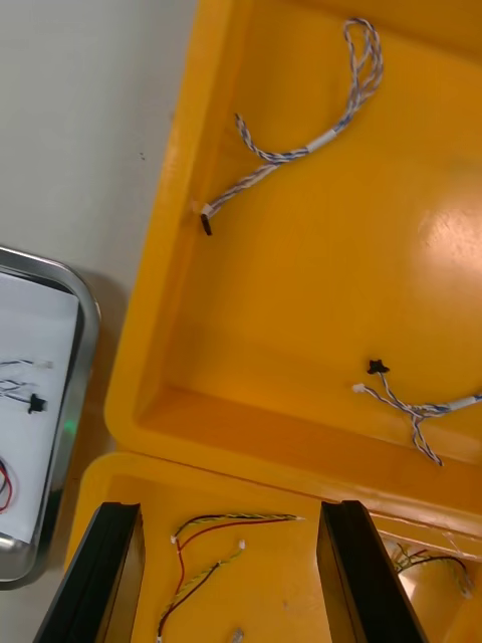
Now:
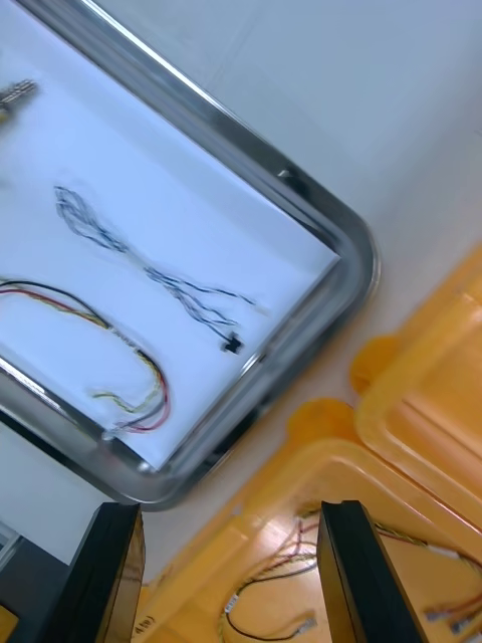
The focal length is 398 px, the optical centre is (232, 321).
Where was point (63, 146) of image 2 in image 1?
out of view
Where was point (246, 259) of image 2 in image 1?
[12, 328]
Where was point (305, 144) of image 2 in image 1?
[14, 219]
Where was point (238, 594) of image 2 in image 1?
[162, 634]
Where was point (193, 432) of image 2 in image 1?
[43, 494]
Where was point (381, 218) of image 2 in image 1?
[102, 252]
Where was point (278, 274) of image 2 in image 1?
[43, 330]
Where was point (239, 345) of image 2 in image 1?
[43, 402]
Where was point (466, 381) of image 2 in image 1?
[243, 355]
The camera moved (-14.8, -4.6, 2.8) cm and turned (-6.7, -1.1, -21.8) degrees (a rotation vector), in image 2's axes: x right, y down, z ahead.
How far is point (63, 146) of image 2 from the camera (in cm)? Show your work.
Same point in image 1: out of view, so can't triangulate
Estimated depth ≈ 24.9 cm
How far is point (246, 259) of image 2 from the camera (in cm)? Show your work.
Same point in image 1: (12, 328)
Lens distortion: small
Without the rotation = (12, 328) rotated by (6.7, 1.1, 21.8) degrees = (40, 201)
Disparity in x = 40 - 246 = -206 px
Pixels from centre = 40 - 232 = -192 px
Depth = (focal length × move right - pixels from centre × move ahead) / disparity = (398 × (-14.8) - (-192) × 2.8) / (-206) = (-5890.4 - (-537.6)) / (-206) = -5352.8 / (-206) = 26.0 cm
